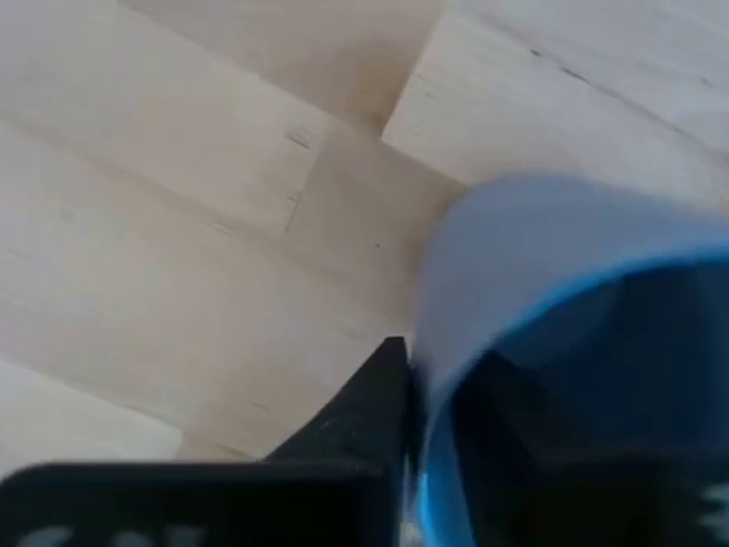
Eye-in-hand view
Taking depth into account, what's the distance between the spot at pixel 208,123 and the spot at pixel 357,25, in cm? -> 5.6 cm.
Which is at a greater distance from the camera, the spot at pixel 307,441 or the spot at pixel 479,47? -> The spot at pixel 479,47.
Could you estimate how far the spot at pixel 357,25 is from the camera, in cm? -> 14.8 cm.
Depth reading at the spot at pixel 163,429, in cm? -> 20.9 cm.
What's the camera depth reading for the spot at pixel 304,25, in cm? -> 14.9 cm.
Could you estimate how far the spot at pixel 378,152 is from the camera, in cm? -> 16.2 cm.
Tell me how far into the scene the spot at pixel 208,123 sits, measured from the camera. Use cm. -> 16.1 cm.
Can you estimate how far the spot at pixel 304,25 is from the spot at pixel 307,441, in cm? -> 13.0 cm.
